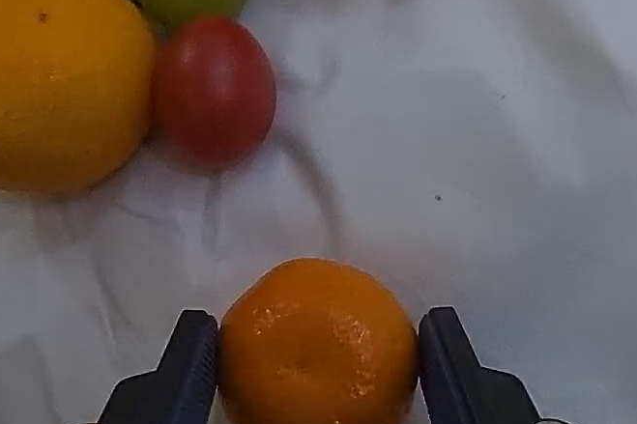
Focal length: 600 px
If the red tomato @ (216, 93) shifted slightly left in the frame, would the horizontal distance between the red tomato @ (216, 93) and the tangerine @ (318, 350) shrink?
no
If the red tomato @ (216, 93) were exchanged with the tangerine @ (318, 350), would the red tomato @ (216, 93) have to travel leftward in the camera's view?
no
After turning the picture upside down, would the tangerine @ (318, 350) end up nearer the top edge than the red tomato @ (216, 93)?
yes
